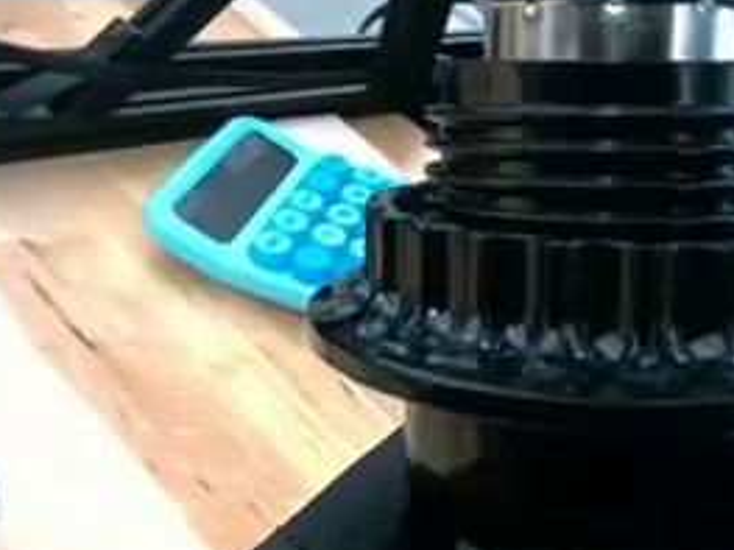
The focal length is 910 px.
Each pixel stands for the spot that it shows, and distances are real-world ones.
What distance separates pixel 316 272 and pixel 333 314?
0.336 metres

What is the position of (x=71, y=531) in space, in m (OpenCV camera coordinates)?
(-0.095, 0.084, 0.311)

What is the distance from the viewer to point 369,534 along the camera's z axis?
0.074 metres

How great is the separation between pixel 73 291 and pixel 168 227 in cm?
4.8

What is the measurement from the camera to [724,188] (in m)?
0.065

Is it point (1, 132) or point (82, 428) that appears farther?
point (1, 132)

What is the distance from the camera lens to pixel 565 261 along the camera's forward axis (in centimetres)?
6.5

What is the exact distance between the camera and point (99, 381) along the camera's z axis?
1.206ft

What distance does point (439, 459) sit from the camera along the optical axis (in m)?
0.077

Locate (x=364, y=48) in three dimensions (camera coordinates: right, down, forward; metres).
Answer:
(0.000, -0.152, 0.620)

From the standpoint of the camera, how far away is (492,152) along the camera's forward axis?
0.236 ft

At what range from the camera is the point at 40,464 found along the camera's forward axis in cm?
33.1

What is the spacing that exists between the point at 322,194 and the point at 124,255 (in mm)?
98

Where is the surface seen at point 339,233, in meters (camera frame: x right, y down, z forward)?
(-0.012, -0.020, 0.438)

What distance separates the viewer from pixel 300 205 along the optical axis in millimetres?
452

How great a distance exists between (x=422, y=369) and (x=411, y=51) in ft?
1.823

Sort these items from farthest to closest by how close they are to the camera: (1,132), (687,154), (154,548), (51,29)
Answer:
(51,29) → (1,132) → (154,548) → (687,154)

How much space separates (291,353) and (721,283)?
0.349 metres

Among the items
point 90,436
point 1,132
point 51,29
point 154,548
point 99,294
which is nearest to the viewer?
point 154,548

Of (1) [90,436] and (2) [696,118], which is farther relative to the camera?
(1) [90,436]

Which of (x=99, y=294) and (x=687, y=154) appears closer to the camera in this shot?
(x=687, y=154)

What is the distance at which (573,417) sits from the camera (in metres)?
0.062
